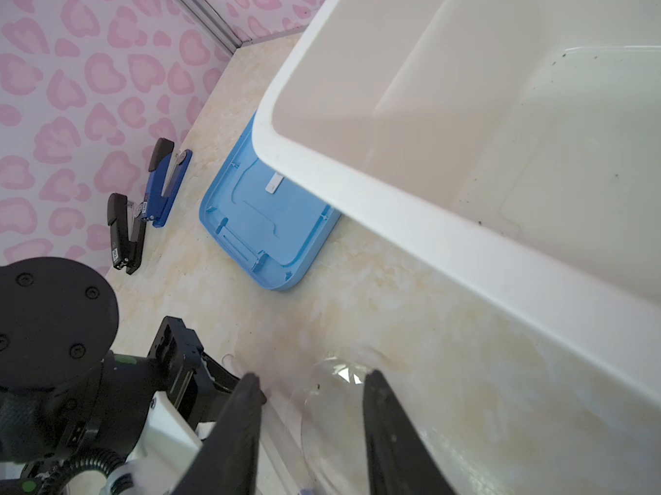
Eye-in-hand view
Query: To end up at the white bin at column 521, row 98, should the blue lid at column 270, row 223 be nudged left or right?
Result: right
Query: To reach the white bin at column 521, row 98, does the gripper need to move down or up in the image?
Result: up
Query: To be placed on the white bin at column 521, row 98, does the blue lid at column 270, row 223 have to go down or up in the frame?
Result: up
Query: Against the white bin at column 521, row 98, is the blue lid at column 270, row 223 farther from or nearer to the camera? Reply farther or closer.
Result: farther
